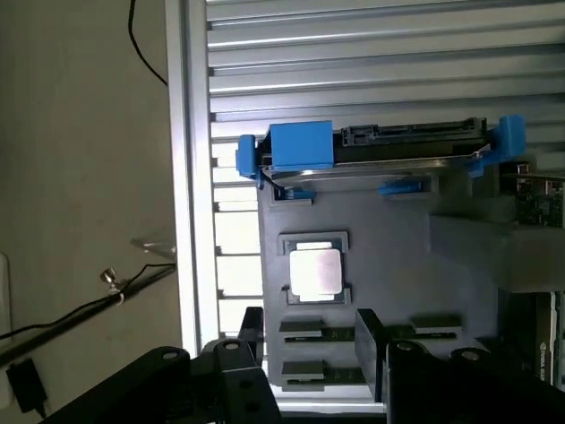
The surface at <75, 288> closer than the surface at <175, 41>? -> No.
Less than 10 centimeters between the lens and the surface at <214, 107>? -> No.
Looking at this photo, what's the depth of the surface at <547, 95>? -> 28.1 centimeters from the camera.
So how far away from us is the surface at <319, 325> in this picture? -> 28.7 centimeters from the camera.
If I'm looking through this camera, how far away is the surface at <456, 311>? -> About 28.7 centimeters.
